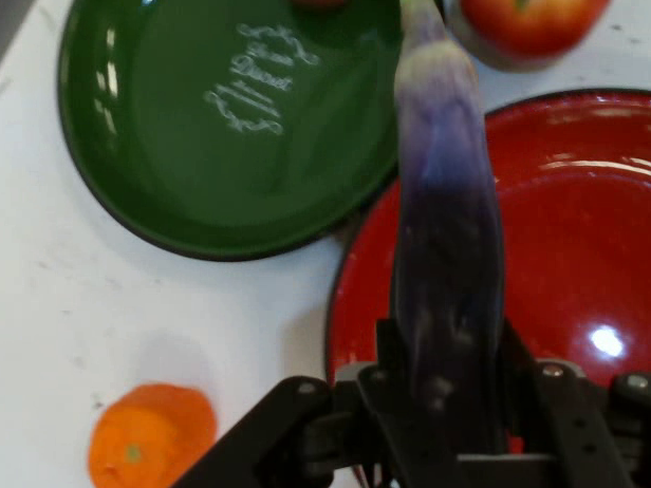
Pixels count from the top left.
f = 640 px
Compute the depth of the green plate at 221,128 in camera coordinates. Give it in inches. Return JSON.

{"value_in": 15.0}

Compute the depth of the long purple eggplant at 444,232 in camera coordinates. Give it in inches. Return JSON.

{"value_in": 6.2}

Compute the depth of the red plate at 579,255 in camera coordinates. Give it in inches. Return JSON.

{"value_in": 12.6}

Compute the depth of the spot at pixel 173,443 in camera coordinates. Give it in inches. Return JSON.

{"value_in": 12.9}

